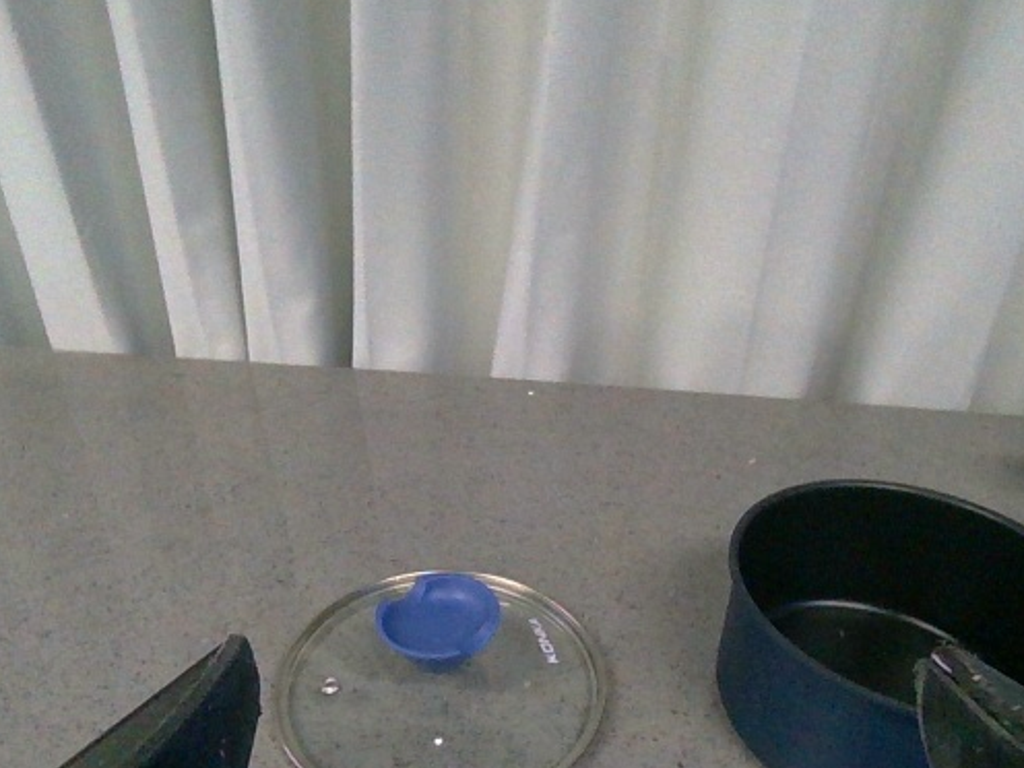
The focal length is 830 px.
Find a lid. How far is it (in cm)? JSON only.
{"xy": [411, 721], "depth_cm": 40.5}
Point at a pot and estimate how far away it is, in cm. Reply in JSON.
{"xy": [857, 577], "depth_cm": 46.8}
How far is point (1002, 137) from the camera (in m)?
0.588
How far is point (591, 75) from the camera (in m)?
0.612
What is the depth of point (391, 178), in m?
0.656
